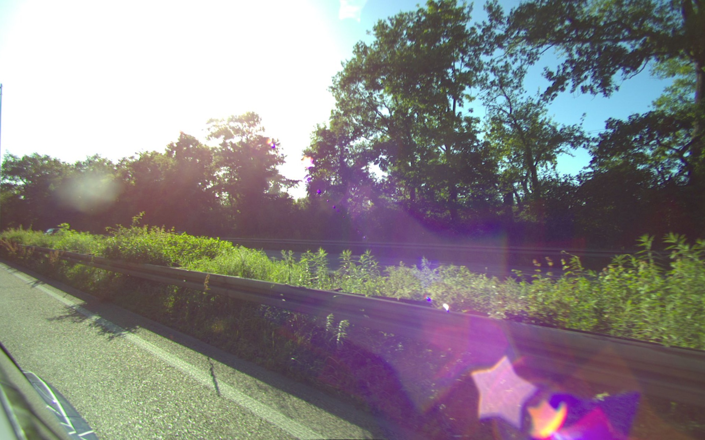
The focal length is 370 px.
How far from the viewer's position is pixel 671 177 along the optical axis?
49.0ft

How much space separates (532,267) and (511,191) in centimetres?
1185

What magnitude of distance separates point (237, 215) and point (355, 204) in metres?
13.4

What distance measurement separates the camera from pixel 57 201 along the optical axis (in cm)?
6952

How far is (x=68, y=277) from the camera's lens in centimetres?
1042

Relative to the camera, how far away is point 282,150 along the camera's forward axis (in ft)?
143

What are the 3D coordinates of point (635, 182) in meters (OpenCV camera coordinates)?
(12.22, -1.49, 15.52)

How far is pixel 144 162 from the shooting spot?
55.4m

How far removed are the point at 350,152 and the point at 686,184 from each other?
19.0 meters

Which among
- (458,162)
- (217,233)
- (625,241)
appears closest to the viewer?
(625,241)

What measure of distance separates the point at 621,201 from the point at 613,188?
610 mm

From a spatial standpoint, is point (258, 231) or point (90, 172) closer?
point (258, 231)

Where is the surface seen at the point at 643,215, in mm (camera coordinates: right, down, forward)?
(12490, -149, 15446)

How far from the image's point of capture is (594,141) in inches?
599

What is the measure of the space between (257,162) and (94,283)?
91.7ft

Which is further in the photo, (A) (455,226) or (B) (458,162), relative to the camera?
(A) (455,226)

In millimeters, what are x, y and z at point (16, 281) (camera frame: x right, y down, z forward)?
(-9741, 1784, 10792)

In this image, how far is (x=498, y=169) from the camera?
762 inches

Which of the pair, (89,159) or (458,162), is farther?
(89,159)

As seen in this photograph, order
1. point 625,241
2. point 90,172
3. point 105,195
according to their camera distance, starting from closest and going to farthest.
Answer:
point 625,241 → point 105,195 → point 90,172

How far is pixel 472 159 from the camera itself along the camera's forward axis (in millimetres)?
19547

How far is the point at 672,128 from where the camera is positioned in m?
12.4

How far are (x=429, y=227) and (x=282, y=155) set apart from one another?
25.4 metres
